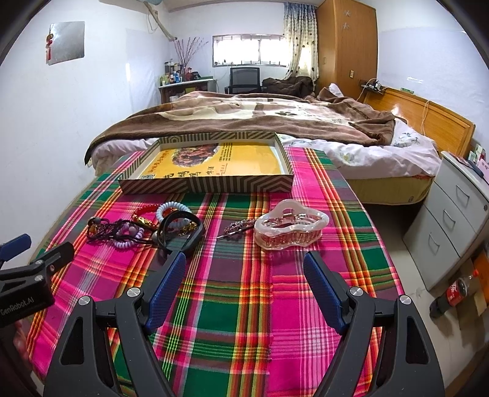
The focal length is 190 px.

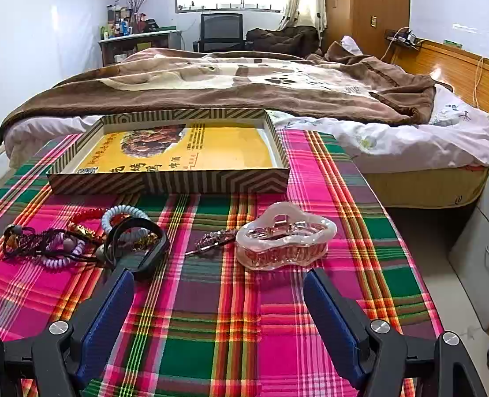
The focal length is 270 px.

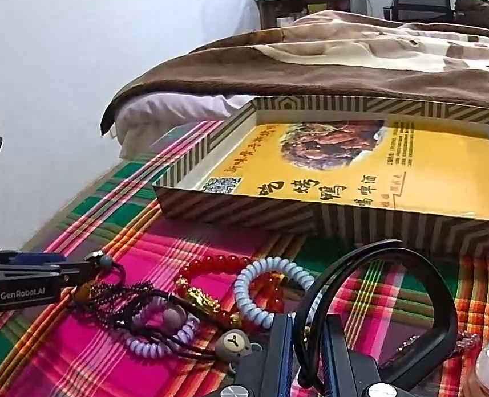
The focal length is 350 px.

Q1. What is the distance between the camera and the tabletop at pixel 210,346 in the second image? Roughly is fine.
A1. roughly 177 millimeters

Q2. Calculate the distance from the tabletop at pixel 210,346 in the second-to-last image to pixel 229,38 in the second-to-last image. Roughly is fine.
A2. roughly 2789 millimeters

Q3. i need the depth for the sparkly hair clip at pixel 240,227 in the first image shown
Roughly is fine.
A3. roughly 251 millimeters

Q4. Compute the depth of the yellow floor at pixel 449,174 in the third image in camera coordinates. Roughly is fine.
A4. roughly 289 millimeters

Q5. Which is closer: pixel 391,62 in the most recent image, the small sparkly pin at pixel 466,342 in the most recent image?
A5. the small sparkly pin at pixel 466,342 in the most recent image

